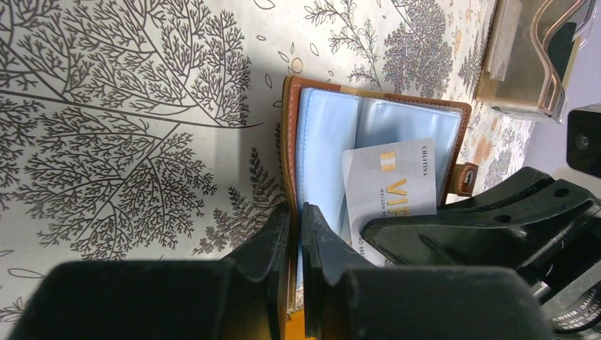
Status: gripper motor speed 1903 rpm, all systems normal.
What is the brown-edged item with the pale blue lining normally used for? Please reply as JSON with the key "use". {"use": "holding cards and money"}
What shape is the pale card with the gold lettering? Rectangular
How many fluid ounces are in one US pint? 16 fluid ounces
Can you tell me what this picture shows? A black robotic gripper is at an open wallet with a brown edge and pale blue lining, which has a silvery card in it, on a surface patterned with branches and leaves.
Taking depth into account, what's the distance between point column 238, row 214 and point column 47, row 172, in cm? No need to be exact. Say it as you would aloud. Seven centimetres
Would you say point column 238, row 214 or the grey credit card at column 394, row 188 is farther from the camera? The grey credit card at column 394, row 188
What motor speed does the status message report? 1903 rpm
